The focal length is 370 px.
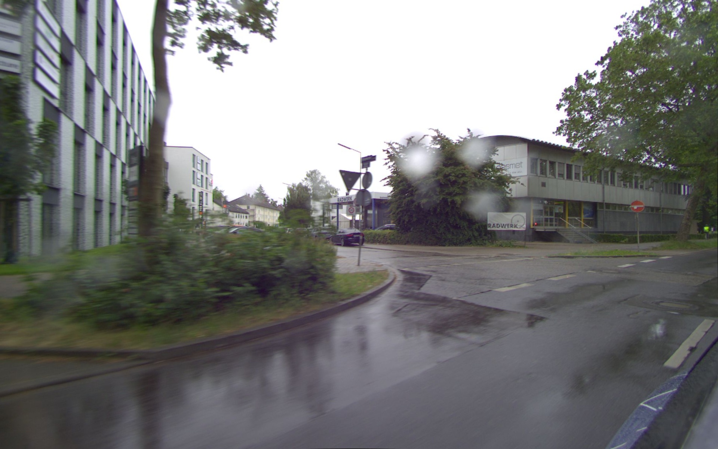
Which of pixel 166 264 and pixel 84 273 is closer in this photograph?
pixel 166 264

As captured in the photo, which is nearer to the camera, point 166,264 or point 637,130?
point 166,264

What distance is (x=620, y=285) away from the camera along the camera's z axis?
8.92 m

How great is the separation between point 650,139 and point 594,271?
16.7 m

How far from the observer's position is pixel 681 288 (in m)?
8.65

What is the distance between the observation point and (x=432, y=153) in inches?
1099

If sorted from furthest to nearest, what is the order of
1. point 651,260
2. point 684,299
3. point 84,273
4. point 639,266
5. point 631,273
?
point 651,260 → point 639,266 → point 631,273 → point 684,299 → point 84,273

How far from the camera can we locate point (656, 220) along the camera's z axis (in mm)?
47597

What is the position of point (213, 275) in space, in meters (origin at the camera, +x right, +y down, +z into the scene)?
(-2.12, 0.80, 5.59)

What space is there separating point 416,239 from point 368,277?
19.7 meters

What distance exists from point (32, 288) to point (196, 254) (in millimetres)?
2304

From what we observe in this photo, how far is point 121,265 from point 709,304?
10.1m

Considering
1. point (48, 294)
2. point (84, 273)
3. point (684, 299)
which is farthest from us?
point (684, 299)

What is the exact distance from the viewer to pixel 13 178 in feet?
37.0

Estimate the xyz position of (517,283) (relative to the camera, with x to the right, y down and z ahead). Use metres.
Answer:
(3.95, 1.48, 8.97)

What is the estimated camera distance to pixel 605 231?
3451 centimetres

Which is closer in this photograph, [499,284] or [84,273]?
[84,273]

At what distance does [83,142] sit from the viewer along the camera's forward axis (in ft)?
68.5

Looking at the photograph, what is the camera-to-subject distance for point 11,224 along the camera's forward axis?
13915 mm

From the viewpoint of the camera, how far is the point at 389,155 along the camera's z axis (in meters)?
29.0

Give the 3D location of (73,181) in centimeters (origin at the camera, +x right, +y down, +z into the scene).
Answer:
(-1456, -194, 1926)

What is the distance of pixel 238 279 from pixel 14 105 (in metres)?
10.8

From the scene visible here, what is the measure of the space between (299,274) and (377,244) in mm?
23227
